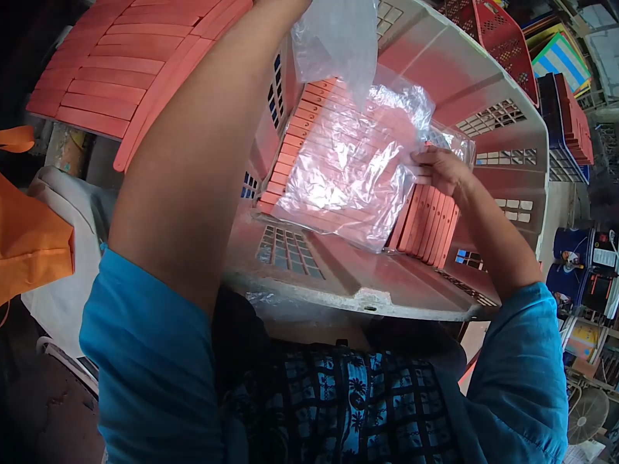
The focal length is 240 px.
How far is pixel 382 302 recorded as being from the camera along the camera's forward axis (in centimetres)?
20.4

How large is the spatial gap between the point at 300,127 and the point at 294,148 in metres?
0.039

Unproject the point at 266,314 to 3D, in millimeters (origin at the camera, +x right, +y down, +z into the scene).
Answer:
(-103, 188, 518)

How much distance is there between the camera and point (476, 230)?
28.6cm

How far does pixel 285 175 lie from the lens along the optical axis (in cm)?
35.5

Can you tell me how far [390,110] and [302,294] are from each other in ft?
1.189

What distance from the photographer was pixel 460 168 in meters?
0.299

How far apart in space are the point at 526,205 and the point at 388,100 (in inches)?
12.95

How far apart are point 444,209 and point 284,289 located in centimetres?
39.5

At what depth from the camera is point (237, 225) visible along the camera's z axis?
275 mm

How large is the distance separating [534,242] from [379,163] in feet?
1.041

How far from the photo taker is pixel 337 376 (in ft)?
0.673

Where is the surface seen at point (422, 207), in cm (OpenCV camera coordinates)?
(21.4, -4.8, 41.4)

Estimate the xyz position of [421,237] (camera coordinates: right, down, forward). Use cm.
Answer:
(21.3, 1.1, 41.9)

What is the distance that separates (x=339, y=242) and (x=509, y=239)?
0.253 m

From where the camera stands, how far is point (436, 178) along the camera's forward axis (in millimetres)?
361

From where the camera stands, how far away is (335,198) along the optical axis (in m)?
0.377

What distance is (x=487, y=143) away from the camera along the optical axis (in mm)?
401
